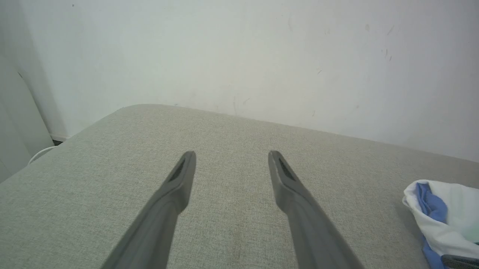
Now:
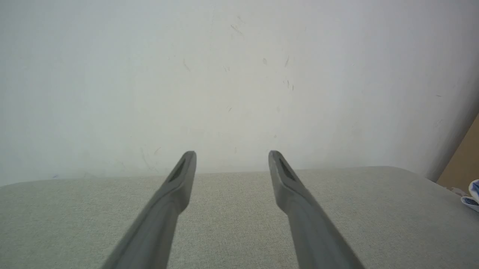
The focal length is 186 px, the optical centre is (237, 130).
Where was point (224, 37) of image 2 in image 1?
[330, 0]
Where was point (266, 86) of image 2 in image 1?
[361, 54]
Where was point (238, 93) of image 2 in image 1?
[331, 58]
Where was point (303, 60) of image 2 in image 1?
[409, 30]
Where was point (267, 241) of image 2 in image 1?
[348, 174]
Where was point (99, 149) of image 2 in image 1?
[204, 91]
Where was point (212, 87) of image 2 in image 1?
[307, 48]
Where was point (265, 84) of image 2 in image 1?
[361, 51]
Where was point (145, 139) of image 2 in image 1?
[239, 88]
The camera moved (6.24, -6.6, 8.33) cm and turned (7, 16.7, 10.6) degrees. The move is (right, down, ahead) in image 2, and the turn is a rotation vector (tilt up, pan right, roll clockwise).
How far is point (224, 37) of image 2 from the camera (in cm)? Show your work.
Same point in image 1: (330, 0)
Lens distortion: too large to triangulate
Estimated depth ≈ 43.0 cm
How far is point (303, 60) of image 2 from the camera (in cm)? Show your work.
Same point in image 1: (409, 30)
Lens distortion: too large to triangulate
Estimated depth ≈ 49.6 cm
